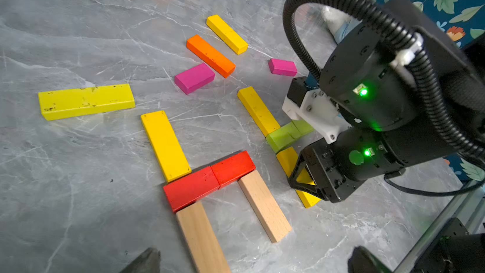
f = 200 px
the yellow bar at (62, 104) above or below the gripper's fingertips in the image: Above.
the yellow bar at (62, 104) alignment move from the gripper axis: Left by 22.4 cm, up by 2.6 cm.
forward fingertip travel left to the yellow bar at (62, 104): 15.8 cm.
